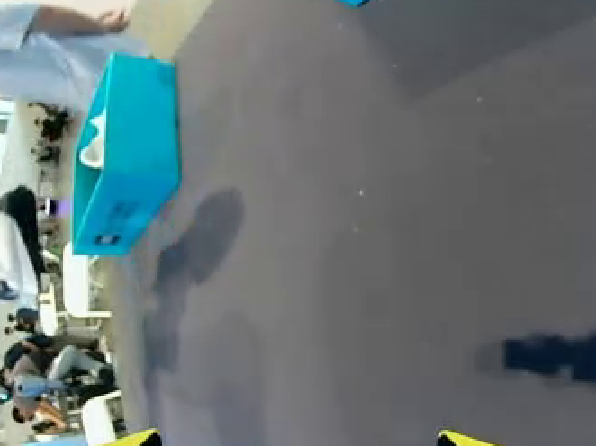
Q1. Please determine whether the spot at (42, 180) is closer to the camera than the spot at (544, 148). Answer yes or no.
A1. No

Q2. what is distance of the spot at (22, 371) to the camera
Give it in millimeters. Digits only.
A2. 2888

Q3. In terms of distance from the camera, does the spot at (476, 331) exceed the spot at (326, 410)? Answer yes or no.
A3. No

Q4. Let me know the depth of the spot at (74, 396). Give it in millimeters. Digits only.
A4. 2999

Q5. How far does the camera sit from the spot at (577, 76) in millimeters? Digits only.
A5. 195

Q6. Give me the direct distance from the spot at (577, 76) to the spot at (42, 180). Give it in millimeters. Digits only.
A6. 8916

